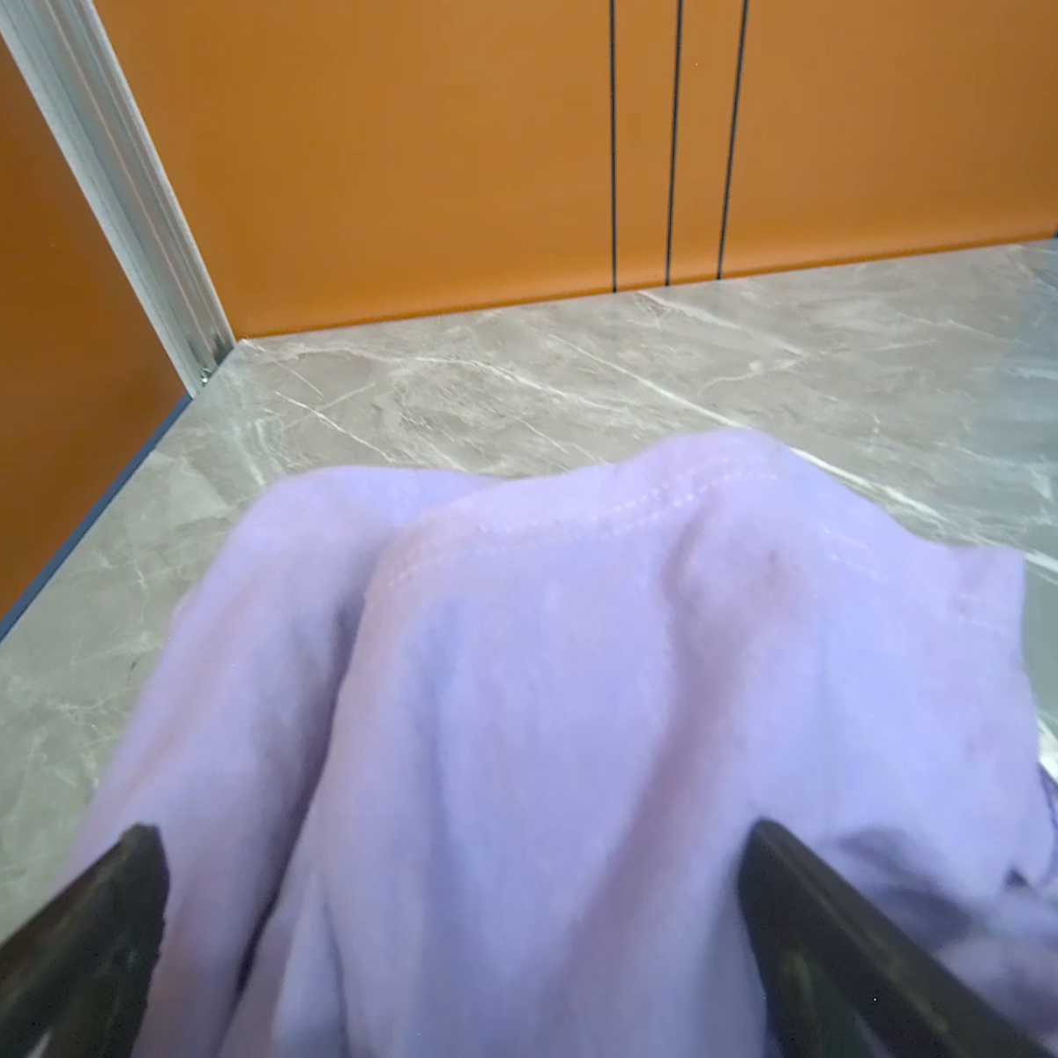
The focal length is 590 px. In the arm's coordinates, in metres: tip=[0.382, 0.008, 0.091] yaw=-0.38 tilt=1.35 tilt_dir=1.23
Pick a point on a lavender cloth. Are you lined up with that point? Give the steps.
Lavender cloth: pixel (640, 686)
Where the gripper would land if it went straight down: (509, 1006)
Offset right in the image: about 0.035 m
Offset up in the image: about 0.025 m
Image right, in the arm's axes = (cos(yaw), sin(yaw)) = (cos(-0.38), sin(-0.38)) = (0.929, -0.371)
Image up, in the arm's axes = (-sin(yaw), cos(yaw)) = (0.371, 0.929)
Move = offset right * image right + offset up * image up = 0.035 * (0.929, -0.371) + 0.025 * (0.371, 0.929) = (0.042, 0.010) m
Target = tip + move = (0.382, 0.008) + (0.042, 0.010) = (0.424, 0.018) m
Length of the move = sqrt(0.042^2 + 0.010^2) = 0.043 m
Lined up (within 0.02 m)? 0.043 >= 0.02, so no
